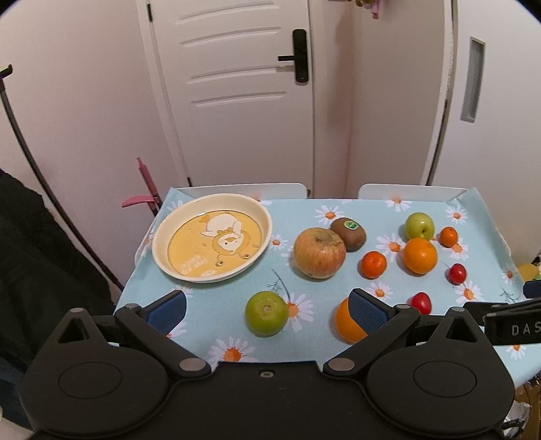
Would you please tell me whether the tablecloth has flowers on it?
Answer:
Yes, it does.
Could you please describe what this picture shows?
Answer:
A dark gripper is held over a table with a floral cloth, on which there are a shallow cream bowl and various round fruits and vegetables, with a white door behind.
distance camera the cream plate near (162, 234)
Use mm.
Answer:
421 millimetres
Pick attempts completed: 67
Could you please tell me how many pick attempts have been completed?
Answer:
67 pick attempts have been completed.
